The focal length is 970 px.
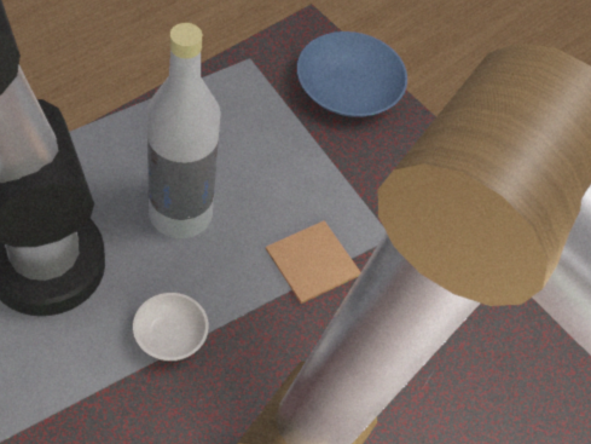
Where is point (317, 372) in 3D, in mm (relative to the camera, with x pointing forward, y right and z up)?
(699, 16, -108)

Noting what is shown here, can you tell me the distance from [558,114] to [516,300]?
9.0 centimetres

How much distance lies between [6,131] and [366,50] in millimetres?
616

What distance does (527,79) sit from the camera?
46.2 cm

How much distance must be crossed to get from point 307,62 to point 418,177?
0.864 m

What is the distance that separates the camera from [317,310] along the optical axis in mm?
1108

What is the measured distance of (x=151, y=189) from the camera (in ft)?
3.556

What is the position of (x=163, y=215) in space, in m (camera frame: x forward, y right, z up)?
(1.104, -0.150, 0.007)

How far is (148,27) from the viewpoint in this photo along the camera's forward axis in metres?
2.597

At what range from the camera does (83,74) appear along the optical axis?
8.143 ft

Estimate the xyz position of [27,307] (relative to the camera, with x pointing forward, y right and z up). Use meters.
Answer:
(1.042, -0.289, -0.093)

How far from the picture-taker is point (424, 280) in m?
0.526

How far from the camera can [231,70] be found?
128.8cm

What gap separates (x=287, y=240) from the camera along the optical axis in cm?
114.6

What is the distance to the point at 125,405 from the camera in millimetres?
1020
